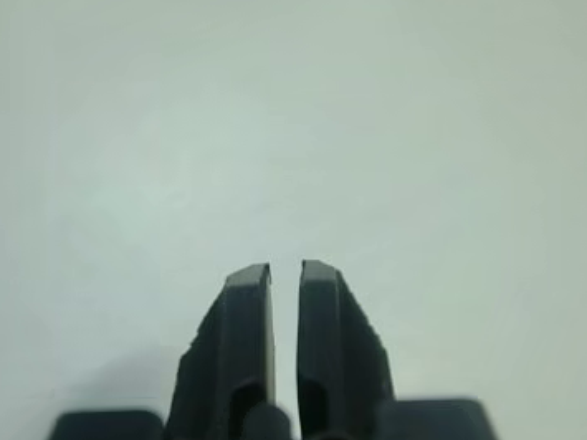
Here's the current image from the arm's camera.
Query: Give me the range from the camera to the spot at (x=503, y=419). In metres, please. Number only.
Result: 0.190
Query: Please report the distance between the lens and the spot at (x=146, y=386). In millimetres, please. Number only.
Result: 150
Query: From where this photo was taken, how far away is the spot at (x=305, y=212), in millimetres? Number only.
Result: 208
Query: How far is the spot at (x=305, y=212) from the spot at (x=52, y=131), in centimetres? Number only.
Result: 10.1
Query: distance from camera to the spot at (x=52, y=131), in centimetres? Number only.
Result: 18.7
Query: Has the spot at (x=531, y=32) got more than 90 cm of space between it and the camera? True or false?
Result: False
